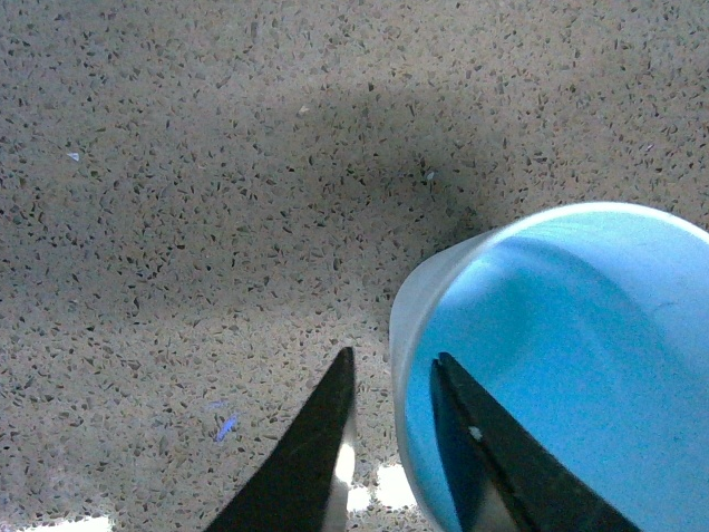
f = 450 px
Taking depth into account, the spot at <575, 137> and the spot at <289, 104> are 11.1 cm apart.
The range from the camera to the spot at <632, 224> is 9.2 cm.
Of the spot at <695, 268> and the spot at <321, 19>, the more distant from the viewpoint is the spot at <321, 19>.
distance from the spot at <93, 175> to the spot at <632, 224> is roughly 16.2 cm
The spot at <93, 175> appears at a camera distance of 15.3 cm.
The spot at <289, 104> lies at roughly 16.1 cm from the camera.
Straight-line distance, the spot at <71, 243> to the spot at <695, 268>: 18.0 cm.
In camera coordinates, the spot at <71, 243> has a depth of 15.2 cm.
